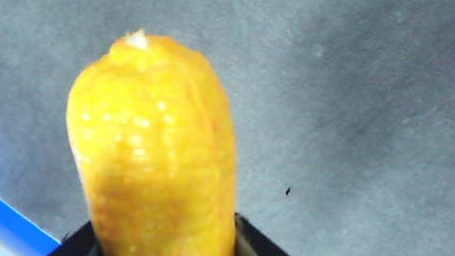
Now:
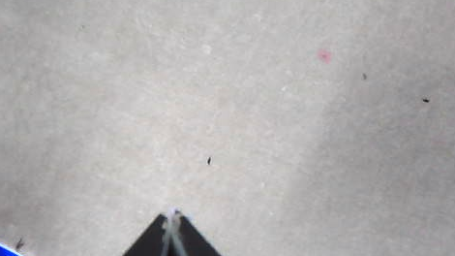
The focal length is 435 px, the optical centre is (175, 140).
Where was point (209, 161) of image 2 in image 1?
[288, 192]
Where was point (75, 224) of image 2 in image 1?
hidden
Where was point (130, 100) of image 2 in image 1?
hidden
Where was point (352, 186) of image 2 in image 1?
[451, 255]
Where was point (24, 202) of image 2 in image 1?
[73, 195]
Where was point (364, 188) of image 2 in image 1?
out of view
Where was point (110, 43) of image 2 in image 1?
[196, 20]
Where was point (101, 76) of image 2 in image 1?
hidden
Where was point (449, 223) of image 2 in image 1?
out of view
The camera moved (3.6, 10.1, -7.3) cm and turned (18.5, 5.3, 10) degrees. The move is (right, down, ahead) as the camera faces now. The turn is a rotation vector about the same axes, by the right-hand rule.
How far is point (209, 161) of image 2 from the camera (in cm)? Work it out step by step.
Same point in image 1: (288, 192)
Lens distortion: small
Without the rotation = (288, 192) rotated by (-18.5, -5.3, -10) degrees = (274, 323)
Parallax in y = 323 - 161 = 162 px
Pixels from centre = 323 - 140 = 183 px
Depth = (focal length * move down - pixels from centre * move ahead) / parallax = (435 * 10.1 - 183 * (-7.3)) / 162 = (4393.5 - (-1335.9)) / 162 = 5729.4 / 162 = 35.4 cm
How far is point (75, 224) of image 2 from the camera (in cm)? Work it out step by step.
Same point in image 1: hidden, so can't triangulate
Estimated depth ~ 34.8 cm
